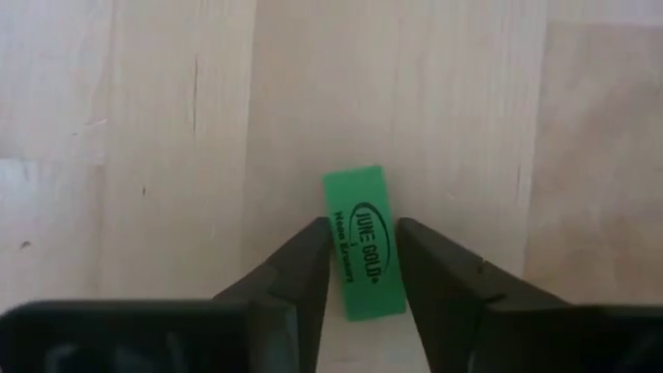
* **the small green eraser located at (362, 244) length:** 4.2 centimeters
